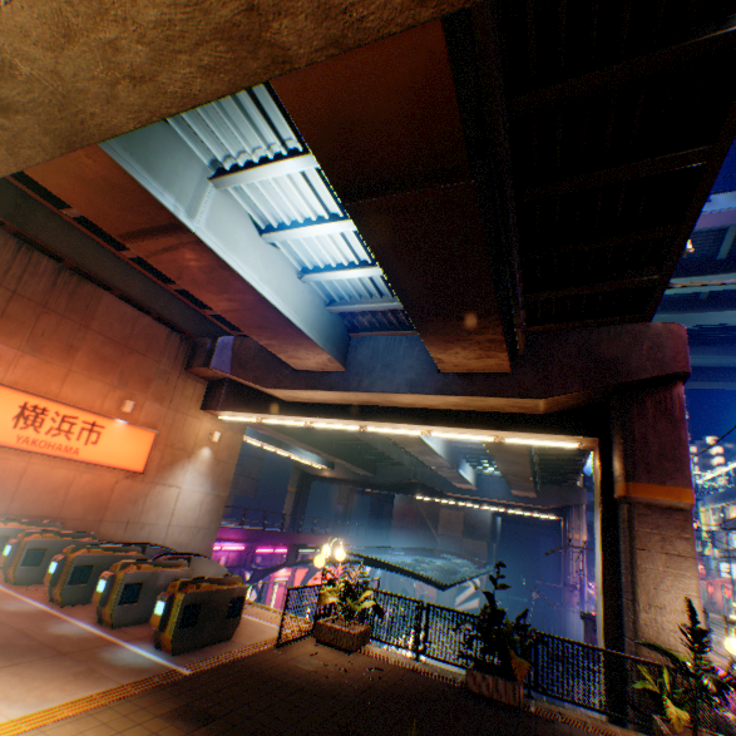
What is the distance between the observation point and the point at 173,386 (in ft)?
54.1

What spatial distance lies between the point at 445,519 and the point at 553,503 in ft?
52.7

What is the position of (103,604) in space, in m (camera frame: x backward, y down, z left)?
(-8.07, 4.87, 5.45)

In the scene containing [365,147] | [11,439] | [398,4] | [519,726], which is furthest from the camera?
[11,439]

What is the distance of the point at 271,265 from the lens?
10188 millimetres

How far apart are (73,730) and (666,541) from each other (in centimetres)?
1158

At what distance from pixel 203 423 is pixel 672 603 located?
55.8 feet

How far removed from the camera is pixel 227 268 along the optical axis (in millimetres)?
9026

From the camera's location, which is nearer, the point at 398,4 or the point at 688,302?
the point at 398,4

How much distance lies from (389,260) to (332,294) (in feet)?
15.7

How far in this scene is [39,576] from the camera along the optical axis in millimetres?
9948

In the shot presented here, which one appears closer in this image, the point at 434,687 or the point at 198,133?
the point at 198,133

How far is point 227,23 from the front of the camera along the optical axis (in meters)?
3.55

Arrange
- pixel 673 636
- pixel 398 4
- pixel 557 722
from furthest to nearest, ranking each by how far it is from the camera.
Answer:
pixel 673 636
pixel 557 722
pixel 398 4

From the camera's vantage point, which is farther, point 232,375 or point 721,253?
point 721,253

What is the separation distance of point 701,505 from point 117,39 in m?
67.9

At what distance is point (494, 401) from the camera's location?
1204 centimetres

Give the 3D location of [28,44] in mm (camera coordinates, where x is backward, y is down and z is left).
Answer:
(-3991, -3266, 3437)

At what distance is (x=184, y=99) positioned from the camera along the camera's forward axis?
4302 millimetres

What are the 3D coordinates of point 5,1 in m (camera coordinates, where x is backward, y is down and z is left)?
(-3.06, -2.83, 2.81)

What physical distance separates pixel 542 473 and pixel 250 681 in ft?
105

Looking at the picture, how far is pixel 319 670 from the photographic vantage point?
25.9ft

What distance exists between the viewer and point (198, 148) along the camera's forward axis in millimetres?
7967
